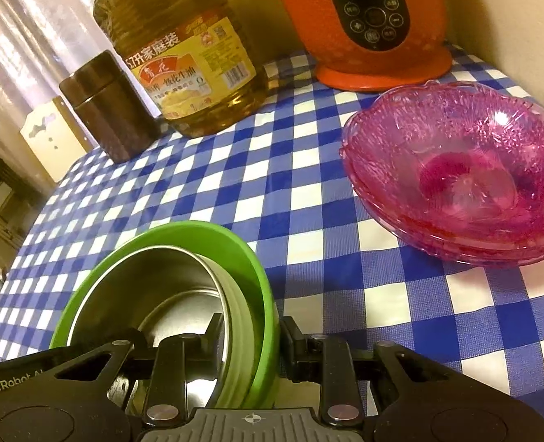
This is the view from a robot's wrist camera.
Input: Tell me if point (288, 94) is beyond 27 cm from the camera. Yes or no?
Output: yes
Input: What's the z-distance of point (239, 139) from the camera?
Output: 38 cm
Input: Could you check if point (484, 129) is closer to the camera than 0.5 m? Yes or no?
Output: yes
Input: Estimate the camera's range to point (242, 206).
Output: 29 cm
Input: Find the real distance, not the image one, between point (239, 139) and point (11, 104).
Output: 182 cm
